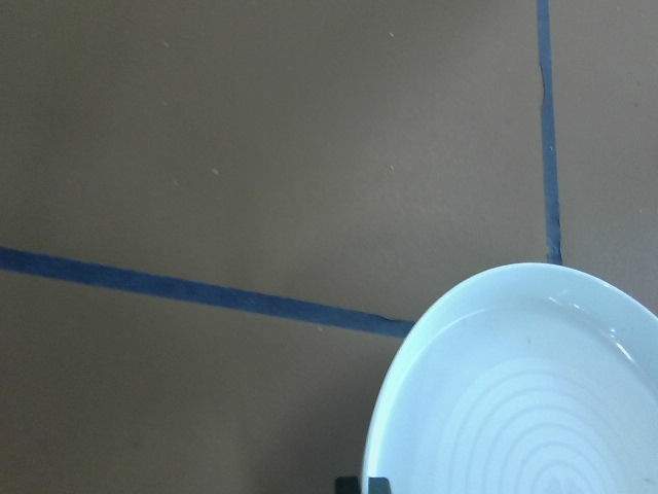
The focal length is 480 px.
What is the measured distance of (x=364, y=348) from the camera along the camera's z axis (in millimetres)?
223

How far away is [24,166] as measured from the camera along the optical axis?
0.210 meters

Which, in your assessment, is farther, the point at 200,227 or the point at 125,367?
the point at 200,227

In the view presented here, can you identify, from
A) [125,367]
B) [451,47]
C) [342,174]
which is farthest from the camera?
[451,47]

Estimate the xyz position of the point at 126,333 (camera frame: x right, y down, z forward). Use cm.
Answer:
(-8.6, 3.6, 20.3)

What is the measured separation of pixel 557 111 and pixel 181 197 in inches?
8.95

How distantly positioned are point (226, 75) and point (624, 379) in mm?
243

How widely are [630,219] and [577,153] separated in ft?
0.160

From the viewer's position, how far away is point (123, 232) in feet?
0.706

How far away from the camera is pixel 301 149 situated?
24.3 centimetres

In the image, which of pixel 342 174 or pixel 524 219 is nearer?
pixel 342 174

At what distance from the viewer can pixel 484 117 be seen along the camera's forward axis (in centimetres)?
27.8

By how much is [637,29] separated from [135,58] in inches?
13.08

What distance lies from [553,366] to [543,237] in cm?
8.2

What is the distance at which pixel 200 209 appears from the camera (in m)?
0.224

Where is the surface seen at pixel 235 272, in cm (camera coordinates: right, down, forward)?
(-4.3, 1.0, 22.0)

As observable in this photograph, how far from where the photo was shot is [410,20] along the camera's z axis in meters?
0.288

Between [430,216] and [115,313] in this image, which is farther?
[430,216]

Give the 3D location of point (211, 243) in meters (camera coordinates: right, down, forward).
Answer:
(-0.055, -0.003, 0.221)

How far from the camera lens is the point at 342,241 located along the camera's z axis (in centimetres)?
23.4

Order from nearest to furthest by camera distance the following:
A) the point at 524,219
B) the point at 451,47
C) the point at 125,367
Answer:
the point at 125,367 → the point at 524,219 → the point at 451,47

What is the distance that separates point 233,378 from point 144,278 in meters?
0.059

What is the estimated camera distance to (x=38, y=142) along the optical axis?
21.4 centimetres
